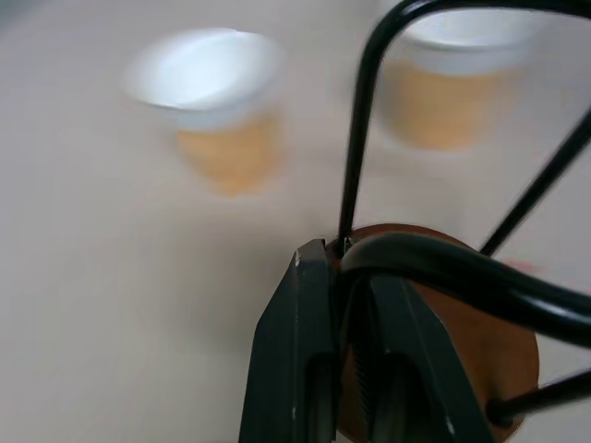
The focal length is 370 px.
From where this photo was taken, how far away is the spot at (x=220, y=63)?
A) 236 millimeters
B) 339 millimeters
C) 488 millimeters
=> A) 236 millimeters
Depth of the spot at (x=443, y=291) from the viewer?
A) 80 millimeters
B) 116 millimeters
C) 55 millimeters
=> C) 55 millimeters
The spot at (x=186, y=48) — depth?
A) 230 millimeters
B) 155 millimeters
=> A) 230 millimeters
What's the z-distance of the spot at (x=318, y=288) from the camera?
A) 45 millimeters
B) 159 millimeters
C) 69 millimeters
D) 105 millimeters
=> C) 69 millimeters
Is the spot at (x=350, y=259) more than 31 millimeters from where the picture was taken?
A) No
B) Yes
=> B) Yes
